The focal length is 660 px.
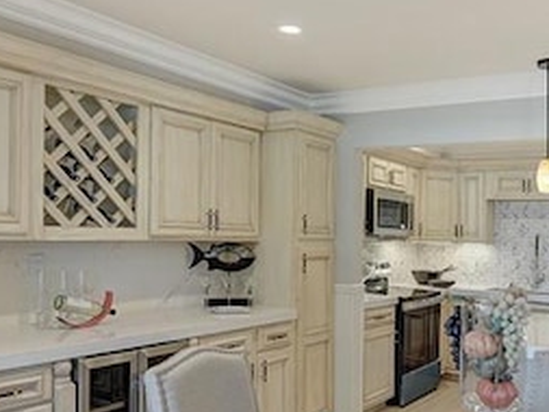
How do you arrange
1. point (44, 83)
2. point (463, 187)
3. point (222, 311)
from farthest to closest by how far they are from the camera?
point (463, 187) > point (222, 311) > point (44, 83)

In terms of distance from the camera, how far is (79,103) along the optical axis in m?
3.66

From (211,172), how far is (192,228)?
1.26 ft

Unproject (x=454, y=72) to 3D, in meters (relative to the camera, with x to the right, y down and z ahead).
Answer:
(1.13, -0.82, 4.08)

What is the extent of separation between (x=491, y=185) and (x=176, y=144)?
3723mm

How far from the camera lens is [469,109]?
429cm

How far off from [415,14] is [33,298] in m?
2.42

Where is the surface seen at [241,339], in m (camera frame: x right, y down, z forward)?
(-0.18, 0.81, 3.98)

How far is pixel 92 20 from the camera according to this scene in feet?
11.4

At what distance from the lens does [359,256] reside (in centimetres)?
476

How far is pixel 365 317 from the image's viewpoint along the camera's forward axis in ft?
16.9

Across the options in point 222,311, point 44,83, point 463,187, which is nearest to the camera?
point 44,83

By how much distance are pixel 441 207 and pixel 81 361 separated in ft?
14.9

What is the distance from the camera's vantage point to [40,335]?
11.0ft

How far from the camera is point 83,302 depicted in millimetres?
3553

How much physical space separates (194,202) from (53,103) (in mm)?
963

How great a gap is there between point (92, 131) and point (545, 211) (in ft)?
15.4

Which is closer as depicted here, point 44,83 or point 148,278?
point 44,83

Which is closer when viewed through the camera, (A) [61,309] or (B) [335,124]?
(A) [61,309]

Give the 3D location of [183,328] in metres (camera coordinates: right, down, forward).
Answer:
(-0.46, 0.66, 3.57)

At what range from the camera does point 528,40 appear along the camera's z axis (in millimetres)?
3365

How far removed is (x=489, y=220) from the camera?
262 inches
